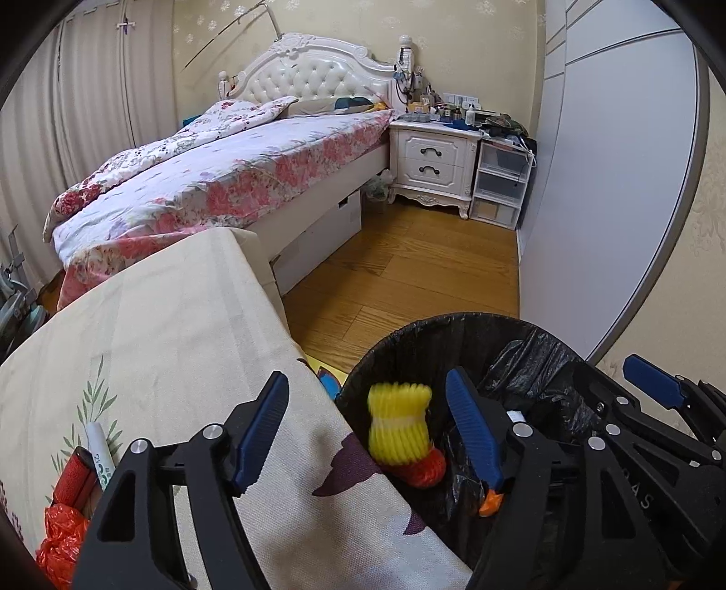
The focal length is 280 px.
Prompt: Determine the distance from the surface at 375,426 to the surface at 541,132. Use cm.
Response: 171.1 cm

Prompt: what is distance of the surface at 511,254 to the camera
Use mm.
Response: 1368 mm

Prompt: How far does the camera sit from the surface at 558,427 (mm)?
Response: 219 mm

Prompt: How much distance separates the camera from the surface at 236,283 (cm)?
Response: 21.7 cm

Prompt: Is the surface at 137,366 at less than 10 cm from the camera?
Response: no

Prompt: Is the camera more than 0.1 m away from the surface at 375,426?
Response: yes

